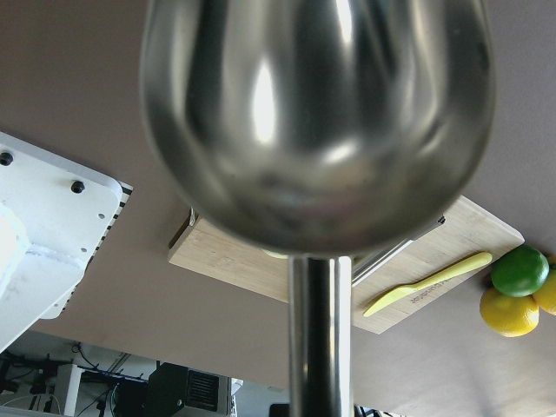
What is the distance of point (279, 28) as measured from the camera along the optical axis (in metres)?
0.119

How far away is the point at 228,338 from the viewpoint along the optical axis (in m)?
0.589

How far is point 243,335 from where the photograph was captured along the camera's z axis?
0.586 metres

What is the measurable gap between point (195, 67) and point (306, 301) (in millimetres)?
76

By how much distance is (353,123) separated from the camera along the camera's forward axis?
0.120 m

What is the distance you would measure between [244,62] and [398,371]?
70.7 centimetres

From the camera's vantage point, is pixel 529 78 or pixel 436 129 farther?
pixel 529 78

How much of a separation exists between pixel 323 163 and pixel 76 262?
39.5cm

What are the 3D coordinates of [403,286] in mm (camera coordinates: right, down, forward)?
(152, 97, 492)

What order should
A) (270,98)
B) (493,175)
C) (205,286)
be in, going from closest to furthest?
(270,98) < (493,175) < (205,286)

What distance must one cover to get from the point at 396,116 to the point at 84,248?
1.267ft

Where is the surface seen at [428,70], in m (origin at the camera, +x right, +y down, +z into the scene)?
(0.049, -0.044, 0.131)

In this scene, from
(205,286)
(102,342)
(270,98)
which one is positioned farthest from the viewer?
(102,342)

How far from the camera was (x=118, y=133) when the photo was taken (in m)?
0.345

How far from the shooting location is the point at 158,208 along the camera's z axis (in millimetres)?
406

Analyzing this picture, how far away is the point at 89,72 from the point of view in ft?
1.007

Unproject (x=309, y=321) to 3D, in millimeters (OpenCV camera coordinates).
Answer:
(8, 28, 99)

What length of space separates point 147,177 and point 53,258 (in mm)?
145

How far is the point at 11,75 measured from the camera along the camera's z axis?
0.305 metres

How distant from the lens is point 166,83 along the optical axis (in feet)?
0.410

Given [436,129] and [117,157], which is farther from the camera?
[117,157]

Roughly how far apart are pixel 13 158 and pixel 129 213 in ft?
0.366
